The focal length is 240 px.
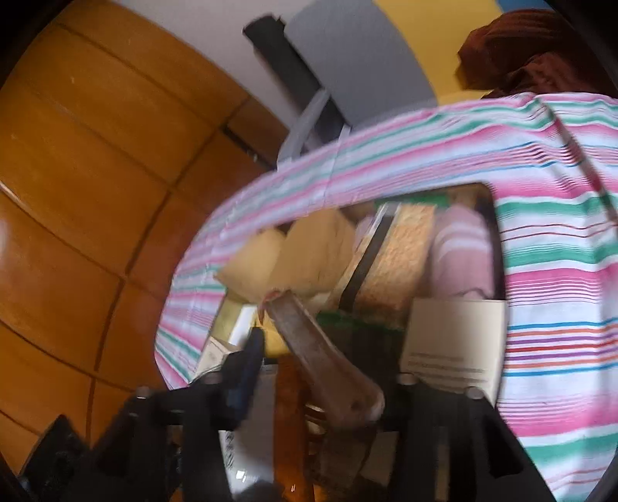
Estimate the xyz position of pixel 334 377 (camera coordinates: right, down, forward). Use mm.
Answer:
(10, 41, 84)

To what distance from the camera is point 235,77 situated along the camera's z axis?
37.88 inches

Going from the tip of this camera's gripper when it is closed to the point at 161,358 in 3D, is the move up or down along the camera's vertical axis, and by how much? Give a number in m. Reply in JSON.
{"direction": "down", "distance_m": 0.186}

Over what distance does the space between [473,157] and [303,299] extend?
0.223 metres

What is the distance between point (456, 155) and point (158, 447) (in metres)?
0.308

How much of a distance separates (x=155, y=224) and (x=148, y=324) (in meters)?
0.358

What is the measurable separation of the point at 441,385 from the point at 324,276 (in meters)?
0.118

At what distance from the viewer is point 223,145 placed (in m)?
0.943

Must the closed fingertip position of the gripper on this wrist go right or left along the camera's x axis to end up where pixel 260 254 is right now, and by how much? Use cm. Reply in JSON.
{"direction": "left", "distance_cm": 5.0}

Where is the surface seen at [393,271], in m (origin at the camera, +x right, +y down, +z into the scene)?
(0.049, 0.000, 0.130)

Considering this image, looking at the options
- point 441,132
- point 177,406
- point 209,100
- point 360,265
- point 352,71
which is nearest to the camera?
point 177,406

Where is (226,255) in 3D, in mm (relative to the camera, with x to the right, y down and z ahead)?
(-167, -32, 470)

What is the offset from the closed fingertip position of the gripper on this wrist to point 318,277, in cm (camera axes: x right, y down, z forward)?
(0.7, -3.2, 5.2)

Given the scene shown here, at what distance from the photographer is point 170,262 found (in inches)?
30.17

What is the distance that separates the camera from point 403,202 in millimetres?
159

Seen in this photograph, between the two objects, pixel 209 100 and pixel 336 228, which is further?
pixel 209 100

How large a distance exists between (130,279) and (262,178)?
0.565 m

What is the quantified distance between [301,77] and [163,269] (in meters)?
0.950

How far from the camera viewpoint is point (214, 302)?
0.404 meters

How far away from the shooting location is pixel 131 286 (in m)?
0.648

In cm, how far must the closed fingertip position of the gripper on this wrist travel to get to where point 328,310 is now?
2.3

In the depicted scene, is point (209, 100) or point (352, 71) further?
point (209, 100)

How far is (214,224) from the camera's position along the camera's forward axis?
0.645 meters

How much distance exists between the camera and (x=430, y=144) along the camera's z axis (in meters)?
0.230

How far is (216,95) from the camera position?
35.19 inches

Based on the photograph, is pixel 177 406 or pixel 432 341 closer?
pixel 177 406

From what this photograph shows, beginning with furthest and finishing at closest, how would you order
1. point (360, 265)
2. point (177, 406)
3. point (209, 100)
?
1. point (209, 100)
2. point (360, 265)
3. point (177, 406)
